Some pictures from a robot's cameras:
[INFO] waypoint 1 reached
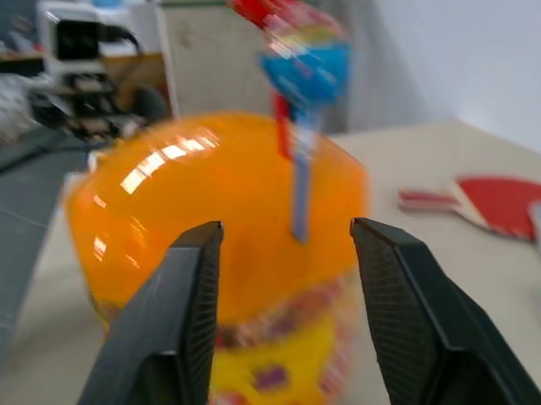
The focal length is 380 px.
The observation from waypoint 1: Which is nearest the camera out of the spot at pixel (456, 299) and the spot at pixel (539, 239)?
The spot at pixel (456, 299).
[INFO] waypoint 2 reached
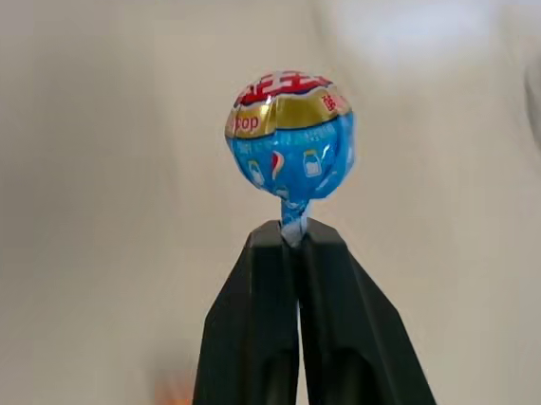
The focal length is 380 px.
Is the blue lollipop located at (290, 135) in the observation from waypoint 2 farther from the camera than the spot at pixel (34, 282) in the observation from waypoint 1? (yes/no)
No.
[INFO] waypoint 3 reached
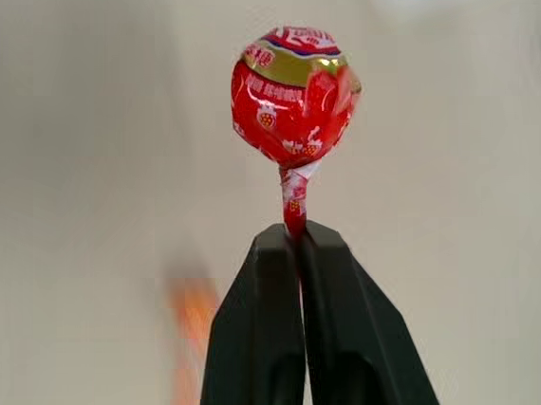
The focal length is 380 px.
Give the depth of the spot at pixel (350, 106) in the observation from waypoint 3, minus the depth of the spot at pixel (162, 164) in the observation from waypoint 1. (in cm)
-7.6 centimeters.
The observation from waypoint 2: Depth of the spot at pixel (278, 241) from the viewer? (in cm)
8.3 centimeters.
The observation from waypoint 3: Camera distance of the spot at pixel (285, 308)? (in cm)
6.5 centimeters.
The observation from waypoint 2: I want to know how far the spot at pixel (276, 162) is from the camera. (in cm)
8.0 centimeters.
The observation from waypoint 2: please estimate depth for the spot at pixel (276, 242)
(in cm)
8.3 centimeters.
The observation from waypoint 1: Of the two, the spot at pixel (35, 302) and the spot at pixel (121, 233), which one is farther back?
The spot at pixel (35, 302).
